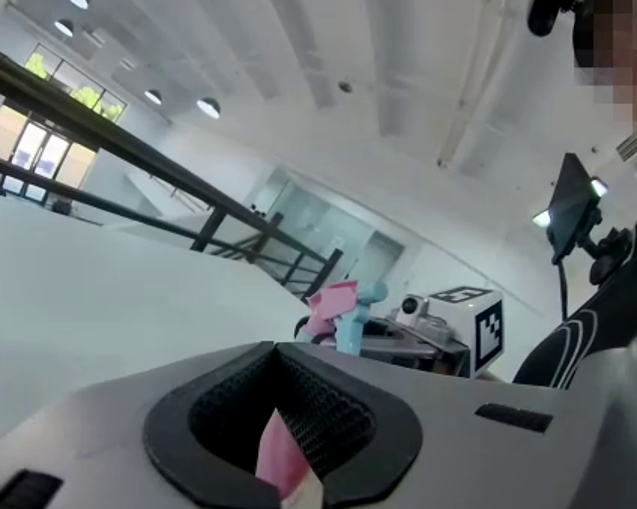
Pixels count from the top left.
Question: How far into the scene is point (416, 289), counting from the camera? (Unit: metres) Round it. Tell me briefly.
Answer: Along the camera's viewing axis, point (416, 289) is 4.0m out.

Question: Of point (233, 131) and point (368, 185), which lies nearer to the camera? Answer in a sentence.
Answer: In this photo, of point (233, 131) and point (368, 185), the one closer to the camera is point (368, 185).

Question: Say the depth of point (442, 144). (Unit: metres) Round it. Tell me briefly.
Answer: Looking through the camera, point (442, 144) is about 3.5m away.

